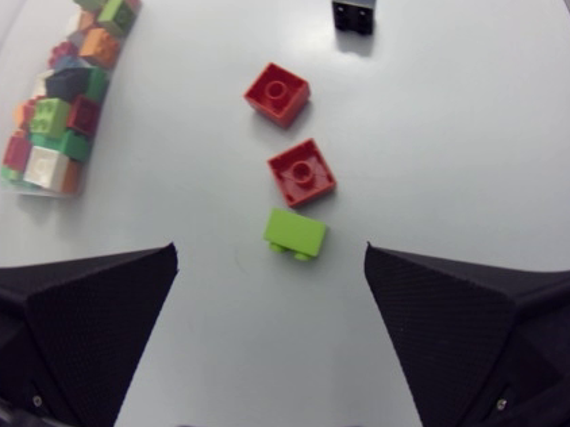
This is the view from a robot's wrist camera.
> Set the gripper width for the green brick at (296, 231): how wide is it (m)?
0.019
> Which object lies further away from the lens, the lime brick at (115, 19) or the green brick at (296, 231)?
lime brick
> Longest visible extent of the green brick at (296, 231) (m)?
0.030
